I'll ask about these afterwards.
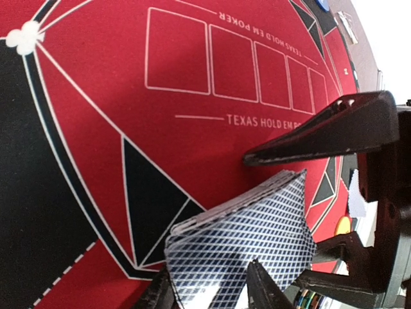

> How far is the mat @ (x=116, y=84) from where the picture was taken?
Looks like 8.1cm.
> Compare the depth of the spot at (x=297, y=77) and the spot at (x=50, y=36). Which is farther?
The spot at (x=297, y=77) is more distant.
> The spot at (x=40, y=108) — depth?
Close to 6.3cm.
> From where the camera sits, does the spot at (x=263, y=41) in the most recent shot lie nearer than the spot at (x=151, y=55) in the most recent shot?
No.
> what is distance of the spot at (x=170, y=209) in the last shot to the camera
The spot at (x=170, y=209) in the last shot sits about 9.6cm away.
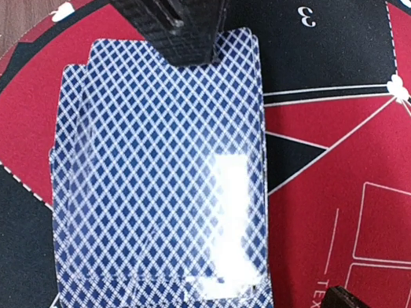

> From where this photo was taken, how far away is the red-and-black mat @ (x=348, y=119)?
11.2cm from the camera.
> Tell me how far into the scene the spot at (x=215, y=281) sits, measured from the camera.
7.3cm or so.
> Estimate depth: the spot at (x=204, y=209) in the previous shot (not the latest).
Somewhere near 10.7cm.
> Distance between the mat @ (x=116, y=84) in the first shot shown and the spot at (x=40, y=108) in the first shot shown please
The distance is about 3.4cm.
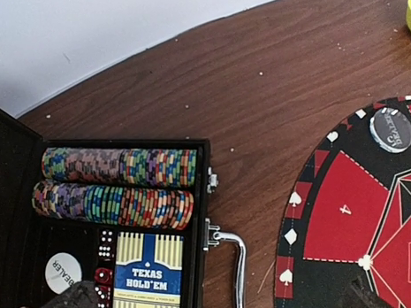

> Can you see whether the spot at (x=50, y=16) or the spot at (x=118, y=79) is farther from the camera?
I think the spot at (x=118, y=79).
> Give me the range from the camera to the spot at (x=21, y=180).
It's roughly 30.0cm from the lens.
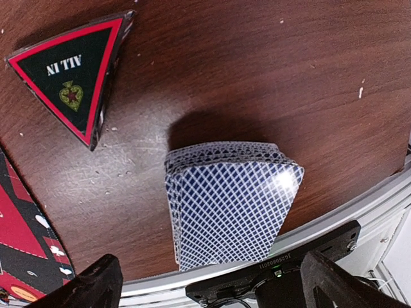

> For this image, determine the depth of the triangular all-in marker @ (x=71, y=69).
About 7.6cm.
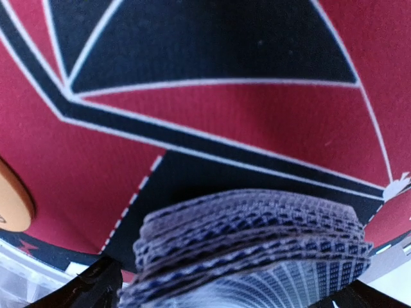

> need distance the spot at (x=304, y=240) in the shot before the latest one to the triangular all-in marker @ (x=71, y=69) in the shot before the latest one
The distance is about 22.0cm.
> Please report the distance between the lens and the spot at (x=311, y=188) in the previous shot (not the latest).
The depth is 14.8cm.
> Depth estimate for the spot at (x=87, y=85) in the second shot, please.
About 8.3cm.
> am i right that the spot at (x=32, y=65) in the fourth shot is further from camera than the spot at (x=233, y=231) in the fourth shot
No.
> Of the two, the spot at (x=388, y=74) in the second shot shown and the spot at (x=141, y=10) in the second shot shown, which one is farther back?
The spot at (x=388, y=74) in the second shot shown is further away.
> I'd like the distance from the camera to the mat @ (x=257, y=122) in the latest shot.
Roughly 4.2cm from the viewpoint.
